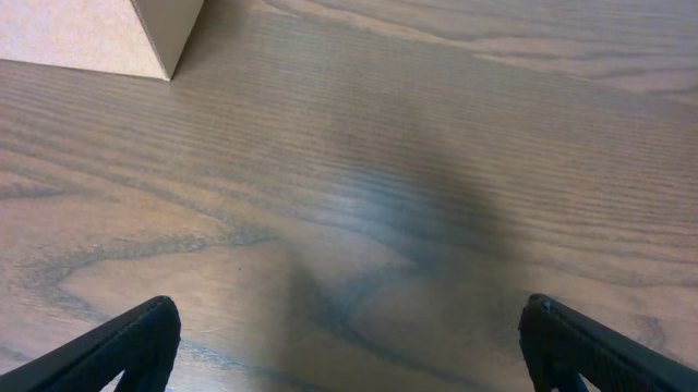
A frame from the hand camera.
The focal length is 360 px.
### Estimate how far the spot at (132, 334) lies from the spot at (394, 174) in the physical scene. Answer in cm.
16.3 centimetres

### Taking the spot at (132, 334) as the closer one, how much farther is the spot at (125, 298) in cm?
8.9 centimetres

### What's the range from the camera to the spot at (189, 74) in cm?
23.6 centimetres

